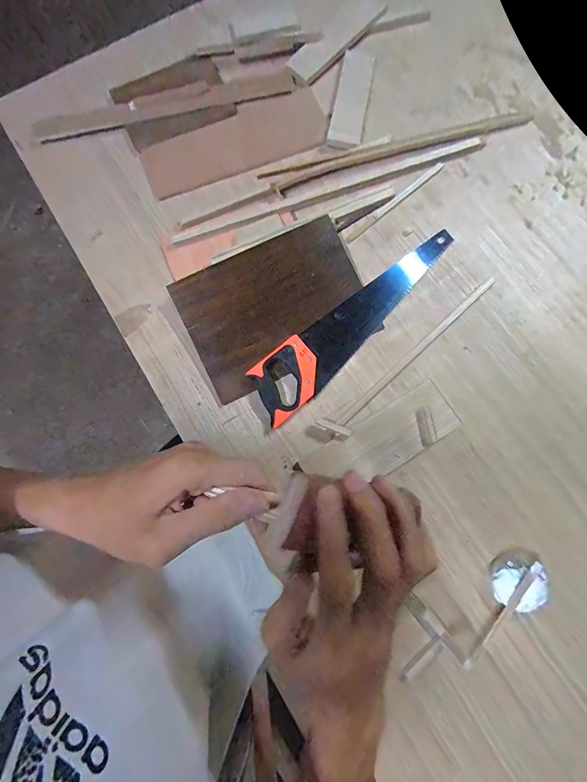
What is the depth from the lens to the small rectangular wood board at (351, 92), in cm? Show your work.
Edges: (361, 51), (341, 148)
Actual span across the view: about 22.9 cm
Apparent span = sqrt((361 - 341)^2 + (148 - 51)^2) = 99 px
Focal length: about 320 px
Distance from the camera = focal length * actual span / apparent span = 320 * 22.9 / 99 = 74.0 cm
